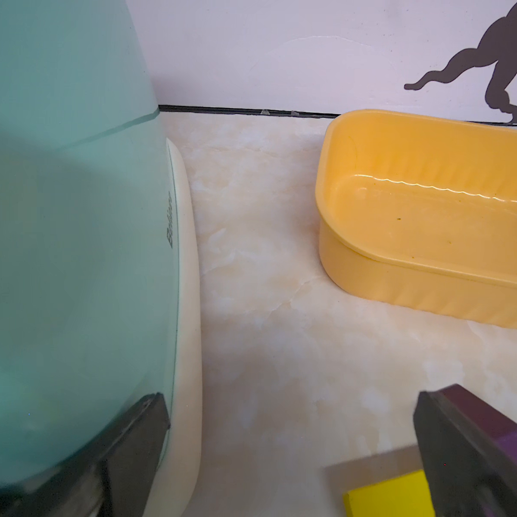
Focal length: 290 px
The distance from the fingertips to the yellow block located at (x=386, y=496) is 3.4 inches.
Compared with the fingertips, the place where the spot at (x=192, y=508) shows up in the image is lower.
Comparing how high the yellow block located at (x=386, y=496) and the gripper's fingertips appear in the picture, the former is lower.
